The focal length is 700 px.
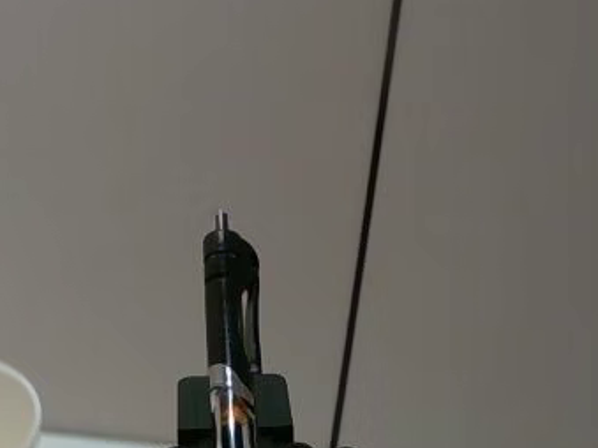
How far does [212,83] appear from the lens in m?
0.307

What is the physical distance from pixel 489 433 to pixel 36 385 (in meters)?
0.245

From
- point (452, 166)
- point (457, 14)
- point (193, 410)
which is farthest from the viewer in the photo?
point (452, 166)

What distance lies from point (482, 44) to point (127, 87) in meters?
0.155

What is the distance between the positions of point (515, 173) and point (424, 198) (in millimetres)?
41

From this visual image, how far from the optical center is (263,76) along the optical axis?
0.305 meters

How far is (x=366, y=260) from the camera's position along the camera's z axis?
342mm

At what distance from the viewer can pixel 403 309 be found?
13.88 inches

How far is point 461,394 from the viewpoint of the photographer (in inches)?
14.68

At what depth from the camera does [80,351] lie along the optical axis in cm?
36.6

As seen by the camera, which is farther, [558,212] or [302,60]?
[558,212]

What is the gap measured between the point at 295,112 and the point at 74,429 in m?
0.221

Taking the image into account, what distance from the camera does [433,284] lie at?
0.347m

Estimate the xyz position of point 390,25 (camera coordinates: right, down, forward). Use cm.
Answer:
(3.8, -8.4, 29.6)

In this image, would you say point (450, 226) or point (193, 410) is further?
point (450, 226)

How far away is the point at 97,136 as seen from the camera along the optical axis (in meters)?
0.317

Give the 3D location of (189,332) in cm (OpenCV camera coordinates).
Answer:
(-5.7, 5.6, 36.0)

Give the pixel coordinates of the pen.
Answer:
(223, 313)
